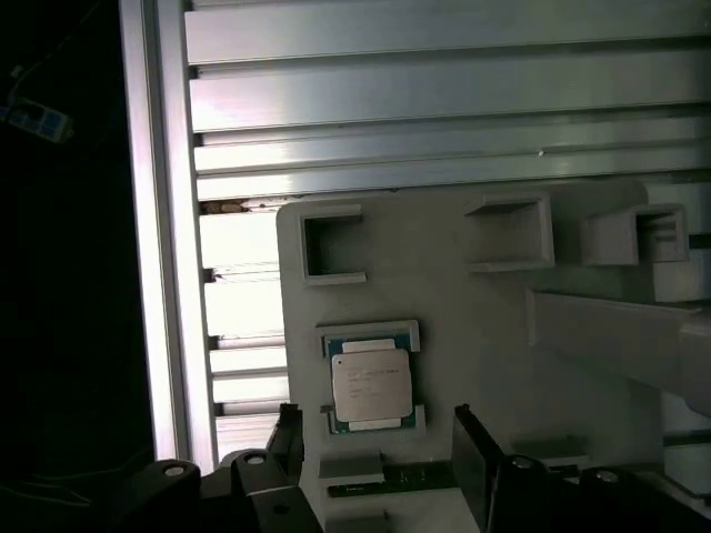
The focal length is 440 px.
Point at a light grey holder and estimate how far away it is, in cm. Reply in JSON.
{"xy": [512, 232], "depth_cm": 25.3}
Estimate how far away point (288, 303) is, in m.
0.25
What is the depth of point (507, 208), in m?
0.23
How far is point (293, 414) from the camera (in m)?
0.15
